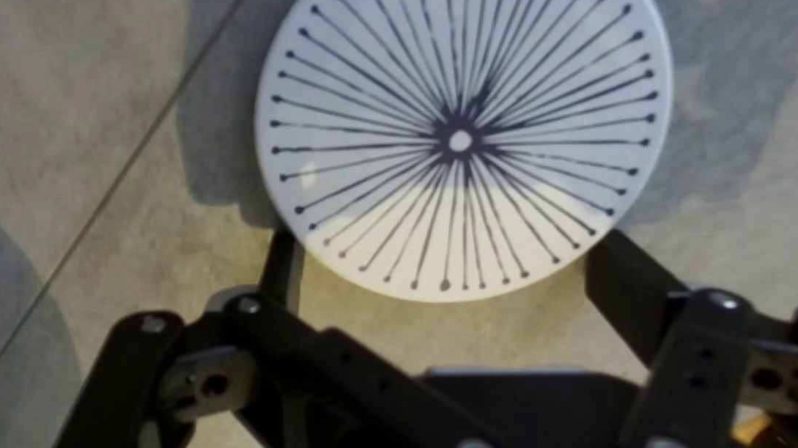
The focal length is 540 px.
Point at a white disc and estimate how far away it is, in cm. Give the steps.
Pixel: (463, 113)
Opposite edges: (255, 111), (670, 111)
Size in pixels = 670 - 255 = 415 px
Actual size ≈ 10.0 cm
Depth = focal length × actual size / size in pixels = 540 × 10.0 / 415 = 13.0 cm
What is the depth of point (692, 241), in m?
0.158
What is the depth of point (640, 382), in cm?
18.2
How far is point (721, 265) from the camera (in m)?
0.162
